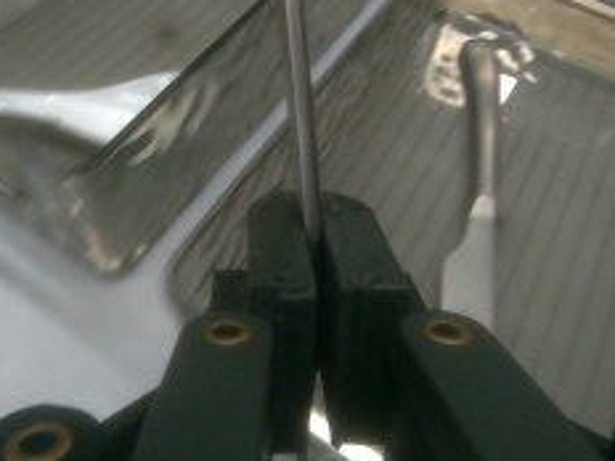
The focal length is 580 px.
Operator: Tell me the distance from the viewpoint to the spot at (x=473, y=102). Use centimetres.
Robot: 30.3
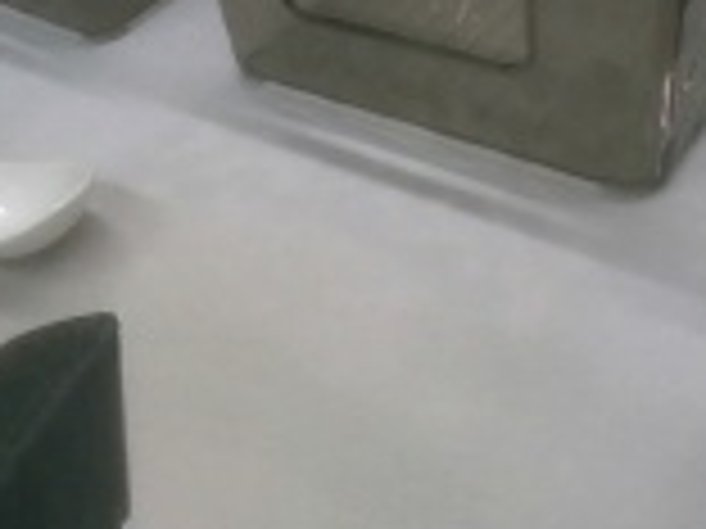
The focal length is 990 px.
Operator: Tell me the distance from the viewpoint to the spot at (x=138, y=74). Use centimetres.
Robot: 34.4
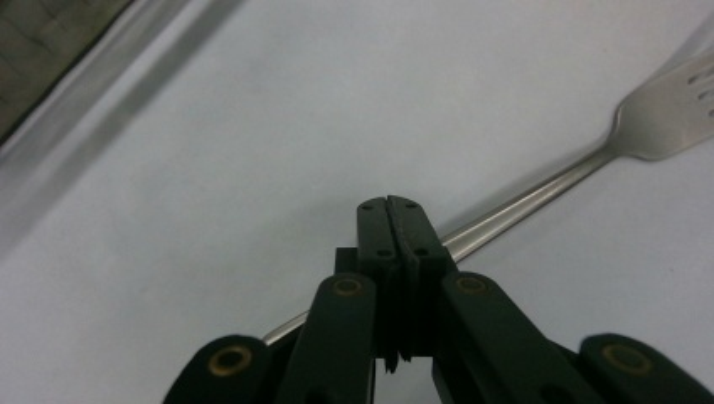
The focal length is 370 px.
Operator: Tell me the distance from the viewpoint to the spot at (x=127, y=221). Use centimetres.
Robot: 11.6
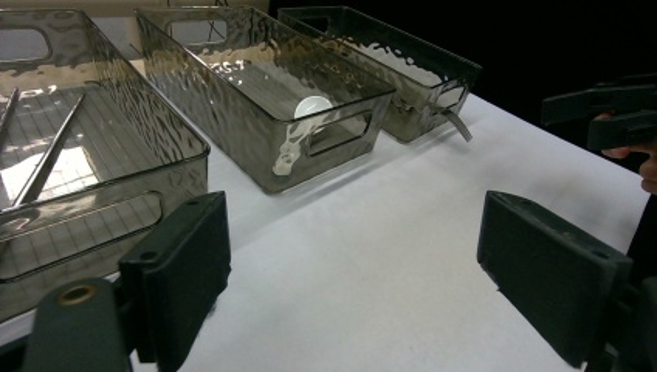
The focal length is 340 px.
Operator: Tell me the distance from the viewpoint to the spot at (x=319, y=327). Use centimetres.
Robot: 21.6
